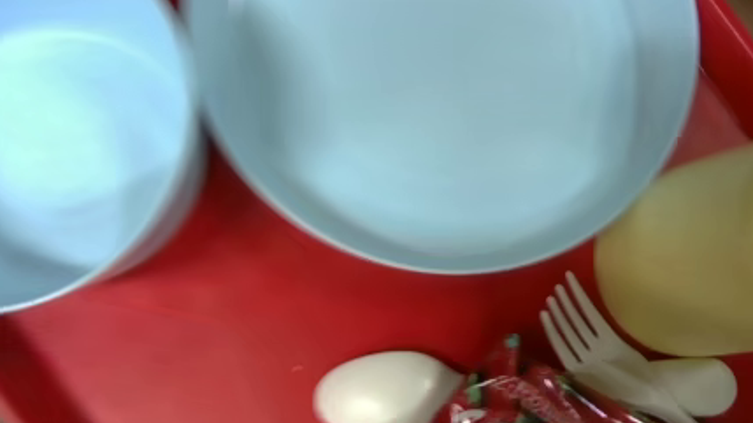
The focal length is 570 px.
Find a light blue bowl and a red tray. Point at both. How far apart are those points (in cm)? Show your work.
Light blue bowl: pixel (446, 106), depth ≈ 21.7 cm
Red tray: pixel (165, 365), depth ≈ 20.4 cm
Offset across the image ≈ 14.0 cm
Depth offset = 21.7 − 20.4 = 1.3 cm
Total distance = √(offset across the image² + depth offset²) = √(14.0² + 1.3²) = 14.1 cm
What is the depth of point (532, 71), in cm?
22.2
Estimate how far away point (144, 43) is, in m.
0.20
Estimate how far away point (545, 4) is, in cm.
22.3
